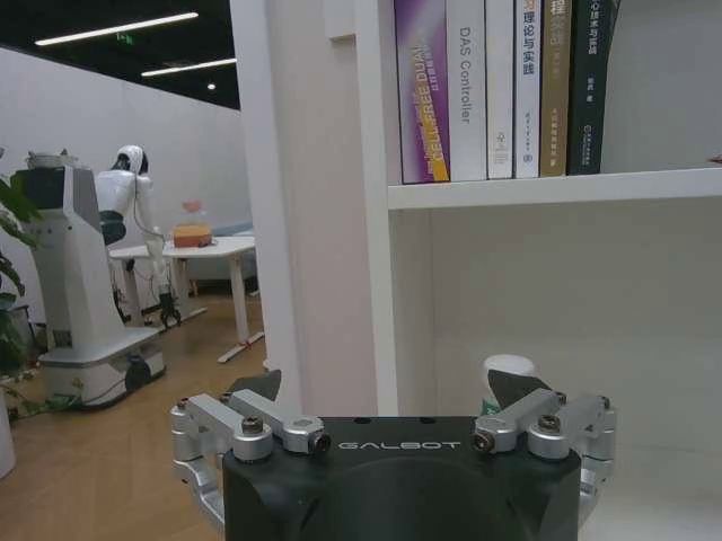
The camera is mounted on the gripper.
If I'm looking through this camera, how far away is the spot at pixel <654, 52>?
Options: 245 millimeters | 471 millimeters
471 millimeters
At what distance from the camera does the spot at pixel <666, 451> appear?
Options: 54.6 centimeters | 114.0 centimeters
54.6 centimeters
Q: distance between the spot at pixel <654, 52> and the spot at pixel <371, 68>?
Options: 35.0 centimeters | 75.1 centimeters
35.0 centimeters
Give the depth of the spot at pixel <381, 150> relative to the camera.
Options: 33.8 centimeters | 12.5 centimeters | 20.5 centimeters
33.8 centimeters
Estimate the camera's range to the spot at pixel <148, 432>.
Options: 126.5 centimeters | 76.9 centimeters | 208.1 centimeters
208.1 centimeters
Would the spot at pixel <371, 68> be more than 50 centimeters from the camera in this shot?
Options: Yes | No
No
